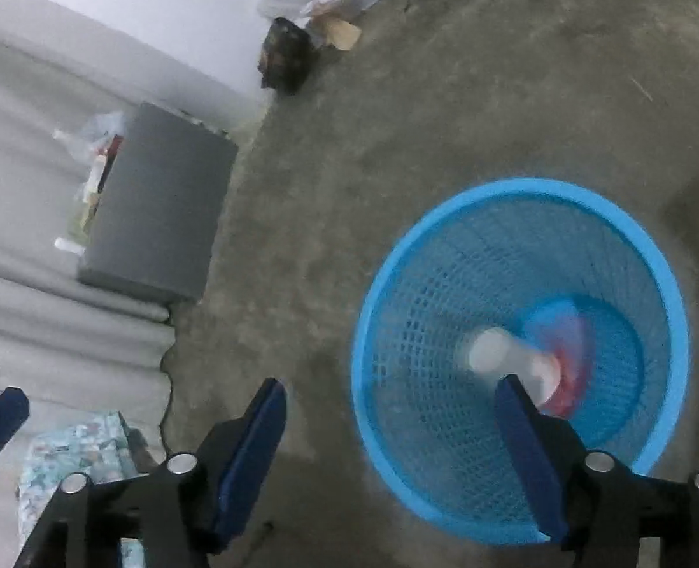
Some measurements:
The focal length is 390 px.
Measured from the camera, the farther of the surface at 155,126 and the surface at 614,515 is the surface at 155,126.
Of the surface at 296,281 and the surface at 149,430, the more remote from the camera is the surface at 149,430.
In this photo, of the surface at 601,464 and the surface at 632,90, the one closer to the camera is the surface at 601,464.
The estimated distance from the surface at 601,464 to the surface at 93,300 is 143.3 centimetres.
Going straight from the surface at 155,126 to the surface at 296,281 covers 75.6 centimetres.
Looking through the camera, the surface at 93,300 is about 114.8 centimetres away.
